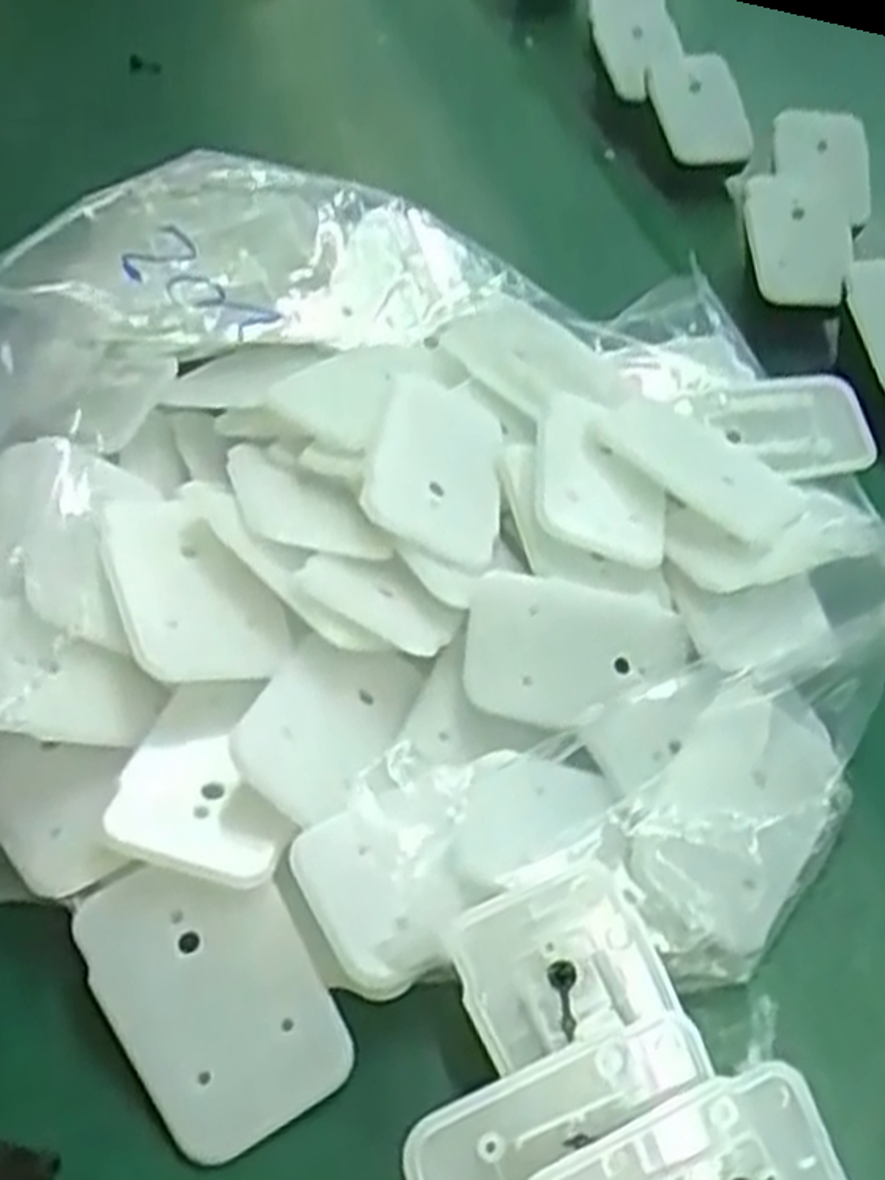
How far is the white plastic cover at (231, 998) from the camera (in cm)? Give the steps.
Opposite edges: (142, 867), (274, 1132)
Real span ≈ 6.9 cm
Span in pixels = √((274 − 142)² + (1132 − 867)²) = 296 px
Focal length ≈ 1240 px
Depth = focal length × real span ÷ span in pixels = 1240 × 6.9 ÷ 296 = 28.9 cm
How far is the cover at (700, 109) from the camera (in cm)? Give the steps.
Opposite edges: (702, 53), (702, 166)
Real span ≈ 5.4 cm
Span in pixels = 166 − 53 = 113 px
Depth = focal length × real span ÷ span in pixels = 1240 × 5.4 ÷ 113 = 59.3 cm
